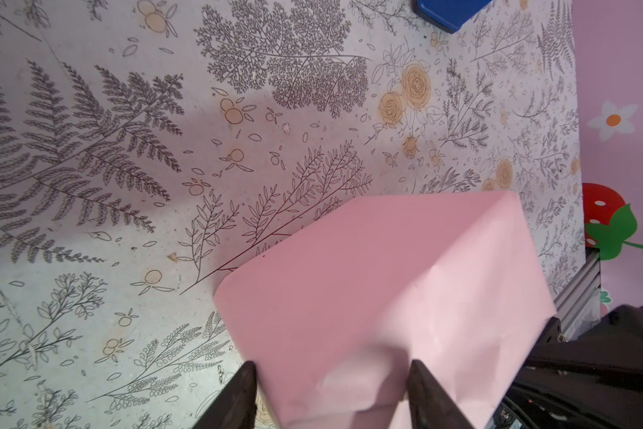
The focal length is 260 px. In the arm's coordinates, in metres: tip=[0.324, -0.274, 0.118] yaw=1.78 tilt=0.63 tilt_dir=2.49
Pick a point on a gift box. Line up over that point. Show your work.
Gift box: pixel (411, 277)
Where the gripper would land: (331, 376)
Gap right in the picture ≈ 0.029 m
Gap up in the picture ≈ 0.032 m
Picture right, in the arm's axes = (cos(yaw), sin(yaw)) = (cos(1.78), sin(1.78)) = (-0.208, 0.978)
Picture up, in the arm's axes = (-sin(yaw), cos(yaw)) = (-0.978, -0.208)
Move = gap right × picture right + gap up × picture up = 0.029 × (-0.208, 0.978) + 0.032 × (-0.978, -0.208) = (-0.037, 0.022) m
Target = tip + move = (0.324, -0.274) + (-0.037, 0.022) = (0.287, -0.252) m
Length of the move = √((-0.037)² + 0.022²) = 0.043 m
Lined up to begin with (within 0.02 m)? 0.043 ≥ 0.02, so no
